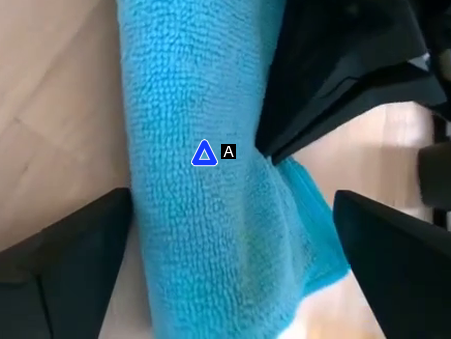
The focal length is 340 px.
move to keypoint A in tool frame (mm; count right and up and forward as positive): (-7, +20, -2)
